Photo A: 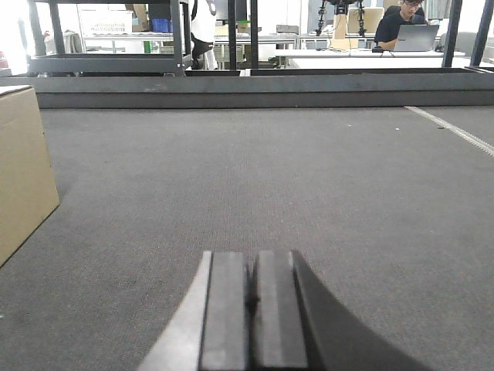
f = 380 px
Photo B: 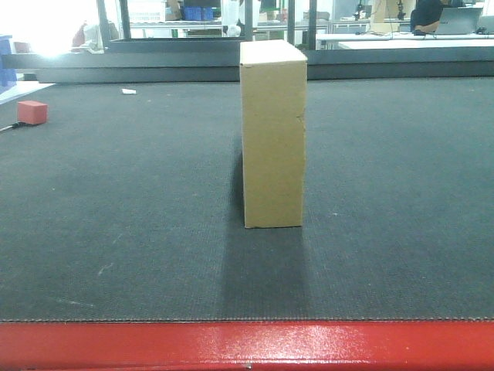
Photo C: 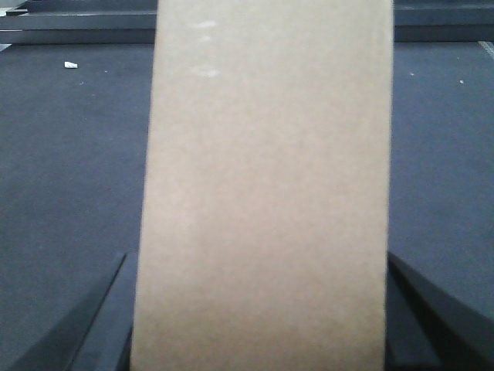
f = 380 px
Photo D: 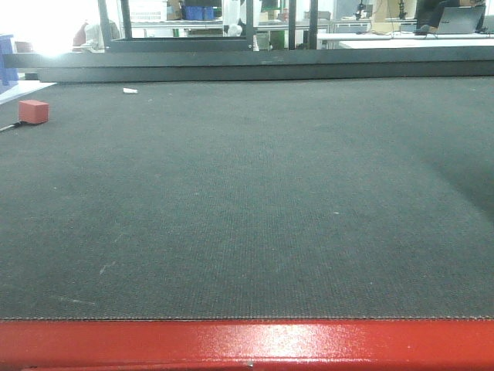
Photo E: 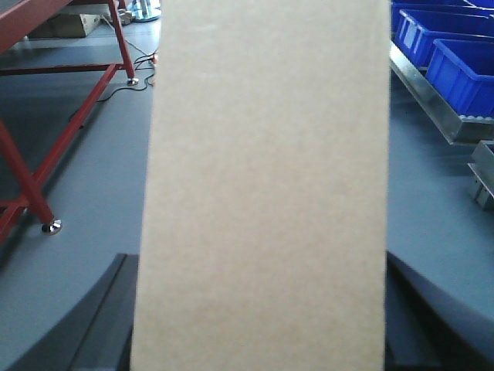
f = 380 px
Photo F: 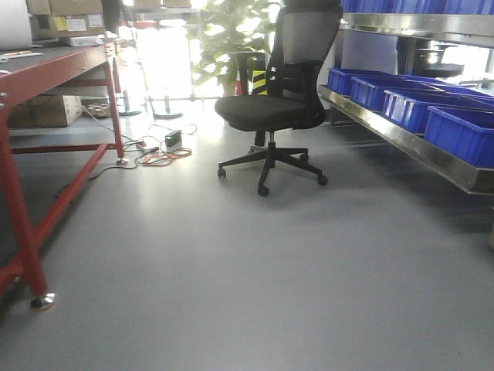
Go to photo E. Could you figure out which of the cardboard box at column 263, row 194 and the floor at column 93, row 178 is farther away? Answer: The floor, it's more distant.
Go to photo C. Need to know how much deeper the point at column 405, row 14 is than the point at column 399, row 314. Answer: By about 79.4 cm.
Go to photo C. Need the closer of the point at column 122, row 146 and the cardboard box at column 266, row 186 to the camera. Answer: It's the cardboard box at column 266, row 186.
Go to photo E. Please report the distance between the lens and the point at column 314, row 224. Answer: Its depth is about 7.9 cm.
